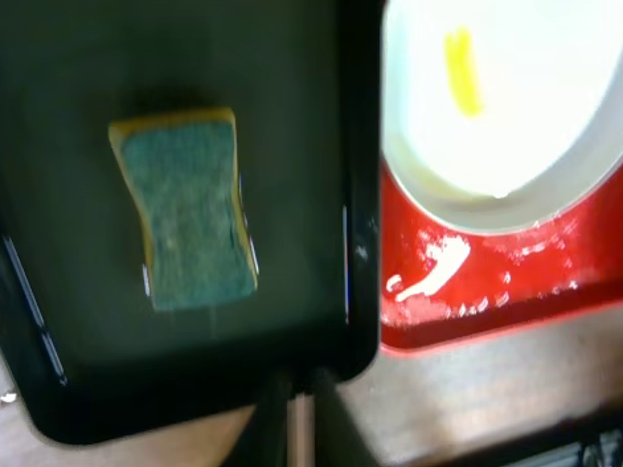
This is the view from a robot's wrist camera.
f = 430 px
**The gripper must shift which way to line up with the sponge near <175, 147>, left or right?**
left

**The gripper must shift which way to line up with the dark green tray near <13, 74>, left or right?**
left

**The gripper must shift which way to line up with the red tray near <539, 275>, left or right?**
right

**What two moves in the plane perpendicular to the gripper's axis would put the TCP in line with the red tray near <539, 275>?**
right: 17.4 centimeters, down: 9.1 centimeters

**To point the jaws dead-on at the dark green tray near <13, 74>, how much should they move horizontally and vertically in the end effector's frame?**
left: 12.5 centimeters, up: 5.5 centimeters

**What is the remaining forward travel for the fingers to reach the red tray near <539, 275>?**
around 20.2 centimeters

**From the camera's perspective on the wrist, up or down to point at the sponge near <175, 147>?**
up

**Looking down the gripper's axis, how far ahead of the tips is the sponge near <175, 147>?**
around 11.7 centimeters

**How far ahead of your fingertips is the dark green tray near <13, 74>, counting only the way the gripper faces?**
around 12.6 centimeters

